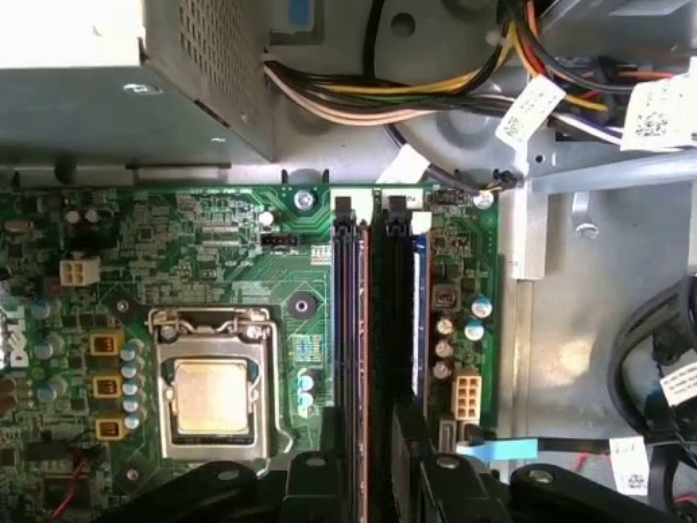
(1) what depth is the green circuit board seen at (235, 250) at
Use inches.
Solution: 9 in
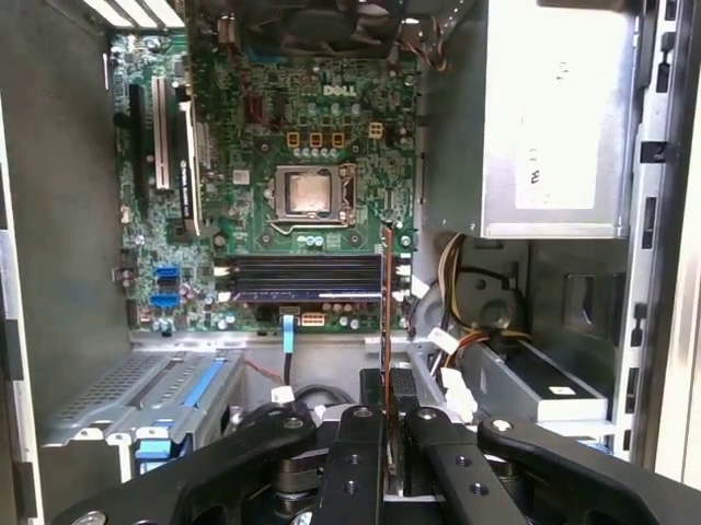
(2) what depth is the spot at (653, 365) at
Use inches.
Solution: 9 in
